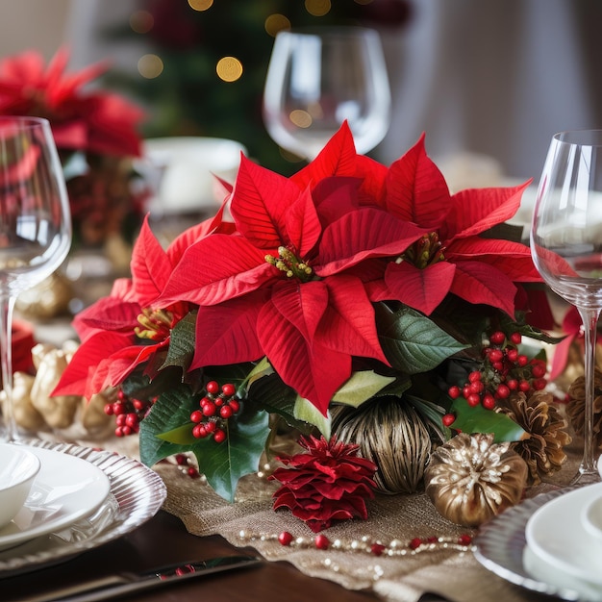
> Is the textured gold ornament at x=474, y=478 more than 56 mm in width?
yes
